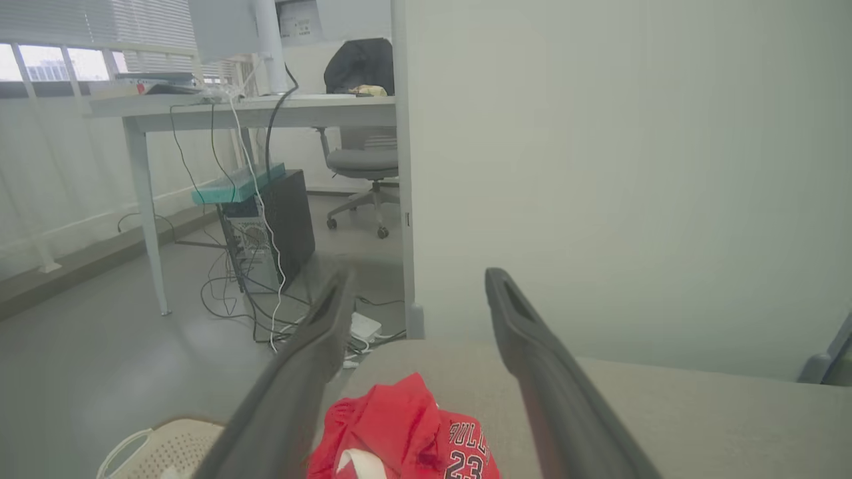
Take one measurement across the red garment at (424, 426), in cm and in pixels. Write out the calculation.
Actual span ≈ 16.8 cm
Opposite edges: (325, 426), (479, 426)
Span in pixels = 479 − 325 = 154 px
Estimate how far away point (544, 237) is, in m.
0.750
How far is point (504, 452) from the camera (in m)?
0.379
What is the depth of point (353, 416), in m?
0.346
